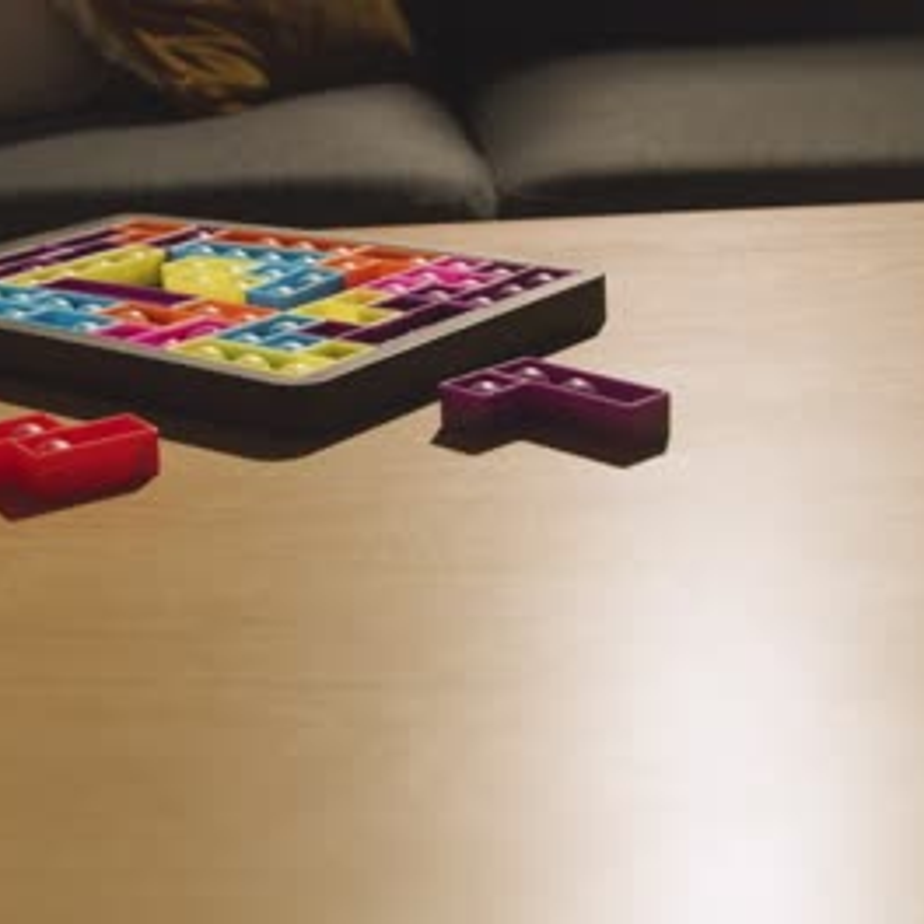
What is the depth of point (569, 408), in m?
1.325
